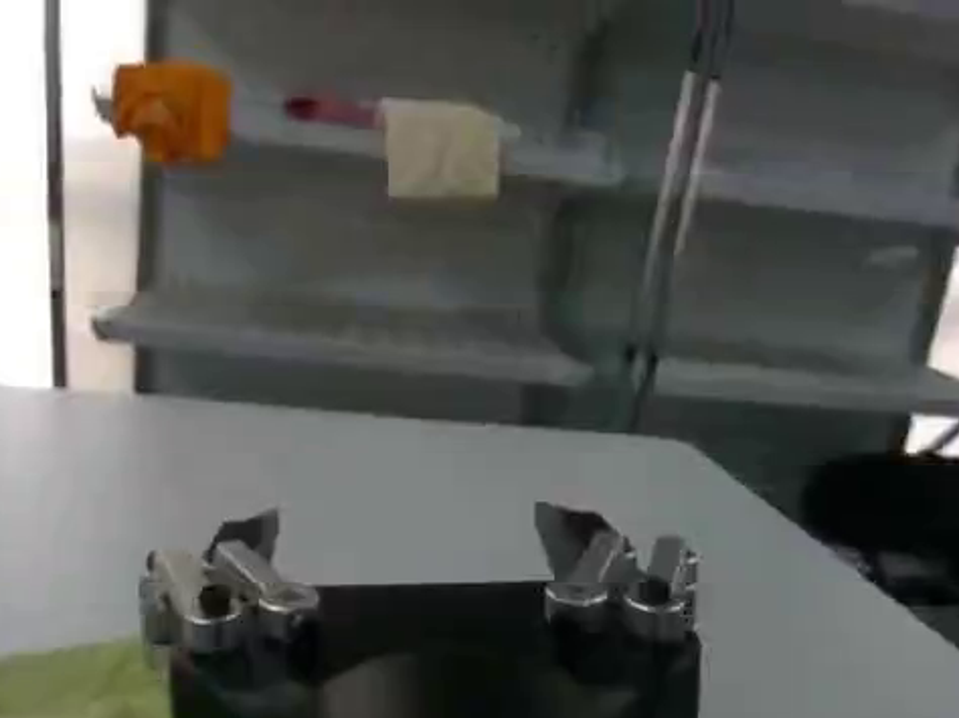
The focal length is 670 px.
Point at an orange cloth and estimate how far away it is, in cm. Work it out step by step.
Pixel: (170, 94)
Endpoints: (114, 112), (229, 112)
Apparent span = 229 − 114 = 115 px
Real span ≈ 18.0 cm
Depth = focal length × real span ÷ apparent span = 670 × 18.0 ÷ 115 = 104.9 cm
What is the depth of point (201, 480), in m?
0.498
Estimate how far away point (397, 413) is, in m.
1.596
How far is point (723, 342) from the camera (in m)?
1.557
